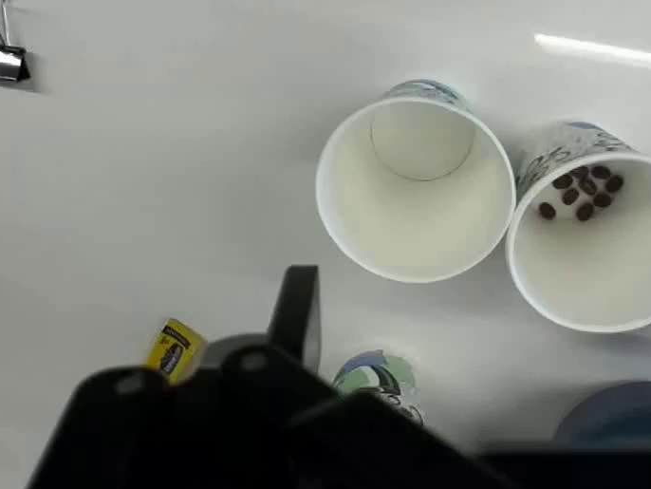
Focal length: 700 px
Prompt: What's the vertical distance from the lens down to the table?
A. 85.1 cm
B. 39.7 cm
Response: B. 39.7 cm

